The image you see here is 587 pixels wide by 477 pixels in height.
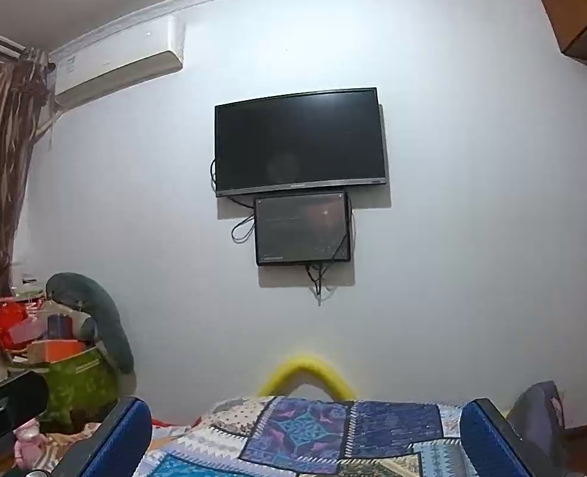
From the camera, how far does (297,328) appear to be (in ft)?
5.190

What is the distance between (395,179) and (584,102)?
3.854 feet

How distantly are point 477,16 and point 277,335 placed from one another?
191.4cm

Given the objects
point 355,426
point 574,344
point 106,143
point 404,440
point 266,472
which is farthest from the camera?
point 106,143

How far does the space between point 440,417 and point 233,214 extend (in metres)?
1.239

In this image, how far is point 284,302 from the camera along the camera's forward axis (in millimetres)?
1598

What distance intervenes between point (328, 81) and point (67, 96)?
1.537m

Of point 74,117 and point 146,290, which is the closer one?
point 146,290

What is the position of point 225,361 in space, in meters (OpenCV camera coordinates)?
(-0.321, 0.563, 1.630)

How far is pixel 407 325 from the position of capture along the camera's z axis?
1.497m

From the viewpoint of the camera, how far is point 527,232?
1.417m

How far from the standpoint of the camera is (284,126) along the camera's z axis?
61.78 inches

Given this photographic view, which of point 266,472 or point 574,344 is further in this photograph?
point 574,344

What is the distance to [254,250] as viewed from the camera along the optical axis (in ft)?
5.374

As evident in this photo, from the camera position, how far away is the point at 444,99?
59.71 inches

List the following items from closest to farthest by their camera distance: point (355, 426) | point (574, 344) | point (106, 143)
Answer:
point (355, 426)
point (574, 344)
point (106, 143)

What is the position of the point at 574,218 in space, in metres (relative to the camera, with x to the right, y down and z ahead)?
(1.310, -0.157, 1.372)

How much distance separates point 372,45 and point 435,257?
1.048 metres

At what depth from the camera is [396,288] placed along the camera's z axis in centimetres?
151.4

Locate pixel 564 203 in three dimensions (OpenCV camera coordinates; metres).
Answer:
(1.253, -0.221, 1.387)

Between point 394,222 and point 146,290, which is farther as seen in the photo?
point 146,290

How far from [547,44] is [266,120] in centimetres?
155.5

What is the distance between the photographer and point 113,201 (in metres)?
1.789
